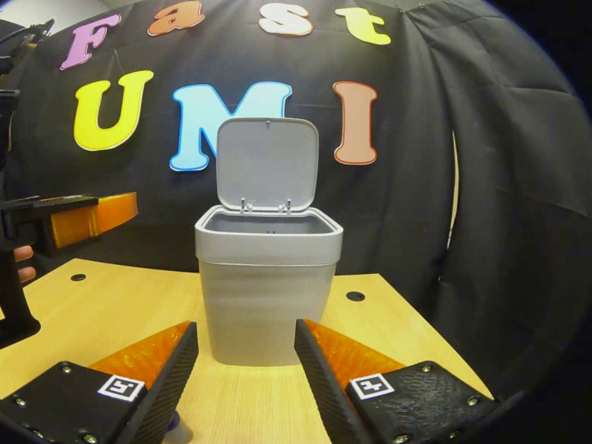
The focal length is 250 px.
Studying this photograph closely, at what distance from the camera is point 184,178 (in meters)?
0.618

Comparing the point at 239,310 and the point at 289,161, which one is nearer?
the point at 239,310

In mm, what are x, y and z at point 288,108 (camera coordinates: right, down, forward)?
(-6, -364, 622)

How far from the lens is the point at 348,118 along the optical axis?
66.4 centimetres

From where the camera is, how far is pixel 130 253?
2.101 feet

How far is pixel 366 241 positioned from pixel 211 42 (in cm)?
91.7

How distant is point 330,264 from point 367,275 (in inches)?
20.87

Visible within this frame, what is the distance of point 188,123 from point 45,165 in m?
0.578

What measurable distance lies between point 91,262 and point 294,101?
89.8 centimetres

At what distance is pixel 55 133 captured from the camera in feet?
1.483

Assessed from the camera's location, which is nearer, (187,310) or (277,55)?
(187,310)

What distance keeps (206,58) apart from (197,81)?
106 millimetres

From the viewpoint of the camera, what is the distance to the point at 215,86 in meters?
0.571

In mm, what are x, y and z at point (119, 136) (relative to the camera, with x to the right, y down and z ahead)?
(-502, -291, 528)

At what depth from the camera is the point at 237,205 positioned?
464 mm

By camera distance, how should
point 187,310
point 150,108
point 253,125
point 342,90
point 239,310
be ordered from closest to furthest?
point 239,310 → point 253,125 → point 187,310 → point 150,108 → point 342,90

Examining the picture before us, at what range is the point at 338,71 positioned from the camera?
2.036ft

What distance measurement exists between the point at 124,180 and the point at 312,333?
0.718 meters

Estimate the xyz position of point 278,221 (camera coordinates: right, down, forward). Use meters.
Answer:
(-0.034, -0.002, 0.486)

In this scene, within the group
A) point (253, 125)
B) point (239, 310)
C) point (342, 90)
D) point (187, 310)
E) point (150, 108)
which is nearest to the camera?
point (239, 310)

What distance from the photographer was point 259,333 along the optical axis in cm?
30.7

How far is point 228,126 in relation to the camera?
1.314 feet

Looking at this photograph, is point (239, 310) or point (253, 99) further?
point (253, 99)
